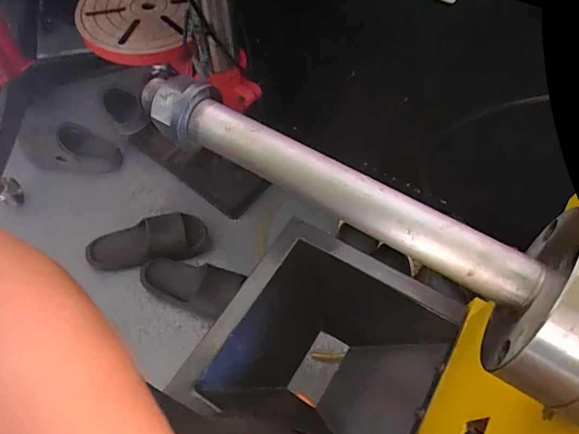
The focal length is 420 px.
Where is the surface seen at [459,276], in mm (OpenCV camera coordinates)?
(84, 30, 207)

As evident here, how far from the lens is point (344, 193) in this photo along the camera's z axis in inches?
8.76

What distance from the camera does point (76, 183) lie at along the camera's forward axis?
1.109 metres

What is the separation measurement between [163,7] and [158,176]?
38.8 centimetres

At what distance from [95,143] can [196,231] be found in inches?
16.23

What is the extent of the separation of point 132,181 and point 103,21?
0.396 meters

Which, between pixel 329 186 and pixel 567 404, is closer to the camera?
pixel 567 404

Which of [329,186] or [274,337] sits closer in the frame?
[329,186]

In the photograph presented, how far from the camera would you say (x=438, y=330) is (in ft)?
1.789

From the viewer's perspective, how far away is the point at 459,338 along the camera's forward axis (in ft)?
1.659

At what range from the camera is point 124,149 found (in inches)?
43.09

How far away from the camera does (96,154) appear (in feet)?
3.658

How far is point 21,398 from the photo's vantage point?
0.591 ft

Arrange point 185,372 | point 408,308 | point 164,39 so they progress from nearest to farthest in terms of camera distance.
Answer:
1. point 185,372
2. point 408,308
3. point 164,39

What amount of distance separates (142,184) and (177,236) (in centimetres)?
22.6

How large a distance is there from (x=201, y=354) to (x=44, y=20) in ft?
4.517

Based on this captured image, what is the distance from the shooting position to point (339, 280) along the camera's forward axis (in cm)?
57.9

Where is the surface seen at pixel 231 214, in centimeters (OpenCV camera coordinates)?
(-14.4, -0.7, 104.5)

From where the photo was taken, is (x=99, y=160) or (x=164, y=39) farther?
(x=99, y=160)

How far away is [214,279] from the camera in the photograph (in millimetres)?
906

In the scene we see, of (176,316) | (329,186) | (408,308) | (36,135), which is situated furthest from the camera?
(36,135)

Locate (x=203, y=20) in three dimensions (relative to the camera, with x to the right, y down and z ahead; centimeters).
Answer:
(-14.8, -33.7, 71.7)

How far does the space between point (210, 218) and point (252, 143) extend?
810 mm
